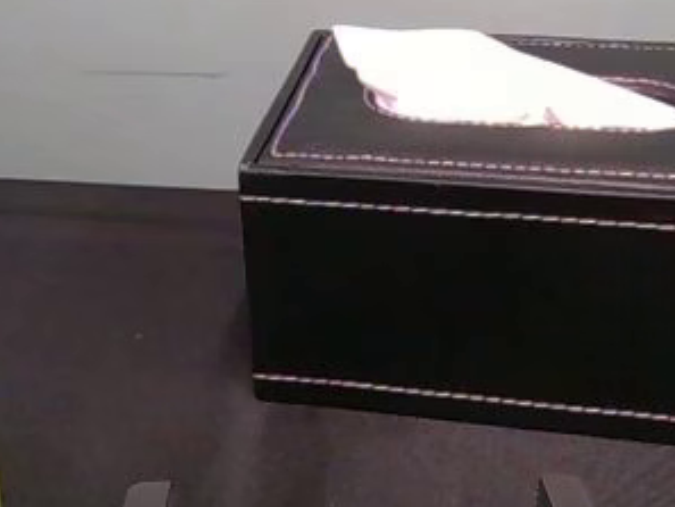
Which lies at the greater depth: the surface at x=592, y=14 or the surface at x=135, y=387?
The surface at x=592, y=14.
From the surface at x=580, y=287, how far is the surface at x=592, y=14?
40.8 cm.
i need the depth for the surface at x=462, y=239
27.4 cm.
Distance of the surface at x=612, y=380 from the lens?
29.4 cm.
What distance is the surface at x=585, y=119 from the camera at?
29.6 cm.
For the surface at x=44, y=294 and the surface at x=580, y=287, whose distance to the camera is larger?
The surface at x=44, y=294.
What's the distance between the surface at x=612, y=380 and the surface at x=585, y=119?
8.6 cm.
